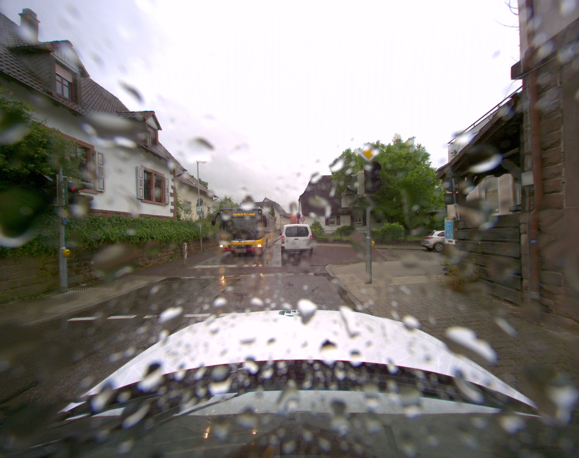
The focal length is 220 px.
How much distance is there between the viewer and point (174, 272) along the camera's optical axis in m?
8.55

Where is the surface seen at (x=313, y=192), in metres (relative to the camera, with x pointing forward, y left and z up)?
(32.36, -2.93, 5.18)

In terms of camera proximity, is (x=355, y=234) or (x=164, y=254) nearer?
(x=164, y=254)

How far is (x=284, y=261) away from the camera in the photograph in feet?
36.2

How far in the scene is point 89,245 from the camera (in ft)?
23.0

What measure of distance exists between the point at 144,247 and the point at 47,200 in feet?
14.5

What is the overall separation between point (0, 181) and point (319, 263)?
9441 millimetres

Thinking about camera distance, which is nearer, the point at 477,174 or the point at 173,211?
the point at 477,174

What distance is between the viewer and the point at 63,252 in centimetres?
614

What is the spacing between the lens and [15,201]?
5669mm

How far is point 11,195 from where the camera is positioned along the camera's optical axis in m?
4.97

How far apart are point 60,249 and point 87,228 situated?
116 centimetres

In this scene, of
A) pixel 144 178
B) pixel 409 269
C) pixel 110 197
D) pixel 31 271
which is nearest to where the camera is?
pixel 31 271

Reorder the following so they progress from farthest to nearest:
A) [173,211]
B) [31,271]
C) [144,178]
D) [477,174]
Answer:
[173,211], [144,178], [31,271], [477,174]

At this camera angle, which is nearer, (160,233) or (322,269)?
(322,269)

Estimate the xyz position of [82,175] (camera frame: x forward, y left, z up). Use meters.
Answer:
(6.64, 6.47, 1.57)

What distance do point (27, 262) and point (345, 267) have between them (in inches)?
361

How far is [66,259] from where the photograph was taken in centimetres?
587

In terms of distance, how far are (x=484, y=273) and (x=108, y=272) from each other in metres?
10.8

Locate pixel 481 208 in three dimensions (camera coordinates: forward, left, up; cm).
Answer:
(700, -608, 62)

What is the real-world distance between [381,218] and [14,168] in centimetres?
2791

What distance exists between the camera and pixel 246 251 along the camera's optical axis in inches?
493

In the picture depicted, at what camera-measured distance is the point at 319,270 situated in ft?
26.6
